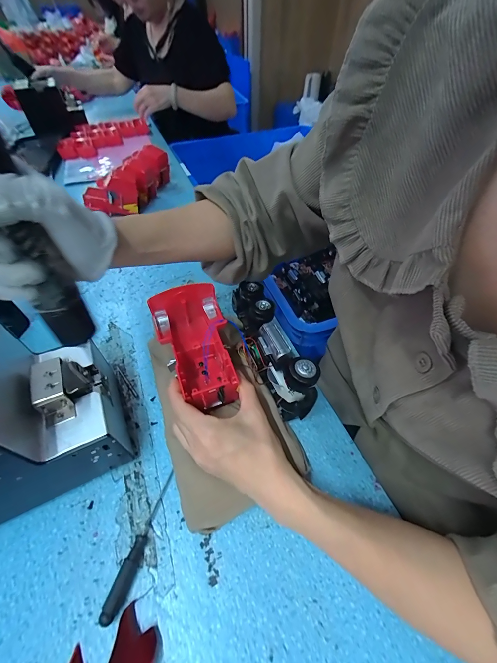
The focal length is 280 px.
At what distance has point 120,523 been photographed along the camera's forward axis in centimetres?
27.2

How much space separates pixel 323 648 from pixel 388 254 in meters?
0.316

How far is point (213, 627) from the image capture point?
22.8 centimetres

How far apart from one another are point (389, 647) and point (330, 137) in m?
0.393

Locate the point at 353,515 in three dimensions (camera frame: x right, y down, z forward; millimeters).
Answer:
(87, 153, 230)

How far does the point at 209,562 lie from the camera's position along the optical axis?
25.4 cm

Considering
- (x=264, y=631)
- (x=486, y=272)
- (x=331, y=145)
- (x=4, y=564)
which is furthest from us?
(x=4, y=564)

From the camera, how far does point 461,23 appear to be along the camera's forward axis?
0.474 ft

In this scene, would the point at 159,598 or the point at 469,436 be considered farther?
the point at 159,598

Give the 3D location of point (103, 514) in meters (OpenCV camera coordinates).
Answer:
(-0.145, 0.183, 0.277)

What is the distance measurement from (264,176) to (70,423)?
301mm

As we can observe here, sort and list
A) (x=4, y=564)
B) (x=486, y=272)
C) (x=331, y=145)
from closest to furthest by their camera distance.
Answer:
(x=486, y=272)
(x=331, y=145)
(x=4, y=564)

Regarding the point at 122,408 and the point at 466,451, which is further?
the point at 122,408

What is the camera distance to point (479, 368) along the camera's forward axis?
140mm

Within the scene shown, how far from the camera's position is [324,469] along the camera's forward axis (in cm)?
30.2

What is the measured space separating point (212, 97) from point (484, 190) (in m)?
1.052

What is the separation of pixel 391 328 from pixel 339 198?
119mm

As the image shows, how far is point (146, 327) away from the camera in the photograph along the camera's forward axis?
430 mm

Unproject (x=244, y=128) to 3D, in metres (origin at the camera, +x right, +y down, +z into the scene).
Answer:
(-0.022, -1.044, 1.427)

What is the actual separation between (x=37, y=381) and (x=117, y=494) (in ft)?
0.461

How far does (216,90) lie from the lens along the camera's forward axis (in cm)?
90.7

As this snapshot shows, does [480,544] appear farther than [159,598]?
No

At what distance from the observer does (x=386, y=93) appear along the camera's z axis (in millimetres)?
176
